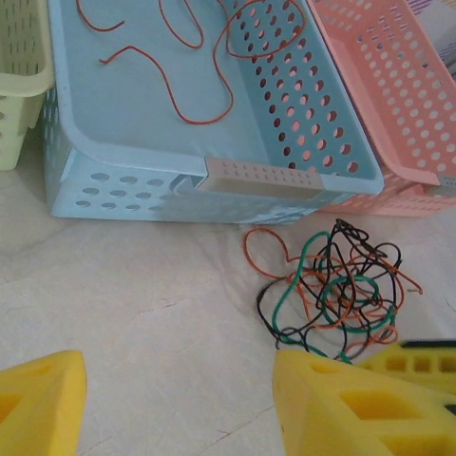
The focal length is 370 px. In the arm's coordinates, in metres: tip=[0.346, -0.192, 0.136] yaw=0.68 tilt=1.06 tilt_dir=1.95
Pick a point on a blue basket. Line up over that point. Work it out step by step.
Blue basket: at (163, 195)
Where the gripper would land: (66, 407)
Offset right in the image ≈ 0.026 m
Offset up in the image ≈ 0.102 m
Image right, in the arm's axes = (cos(yaw), sin(yaw)) = (cos(0.68), sin(0.68)) = (0.778, 0.629)
Image up, in the arm's axes = (-sin(yaw), cos(yaw)) = (-0.629, 0.778)
Move = offset right × image right + offset up × image up = 0.026 × (0.778, 0.629) + 0.102 × (-0.629, 0.778) = (-0.044, 0.096) m
New position = tip + move = (0.346, -0.192) + (-0.044, 0.096) = (0.302, -0.096) m
Length of the move = √((-0.044)² + 0.096²) = 0.106 m
Lined up before moving (within 0.02 m)? 0.106 ≥ 0.02, so no
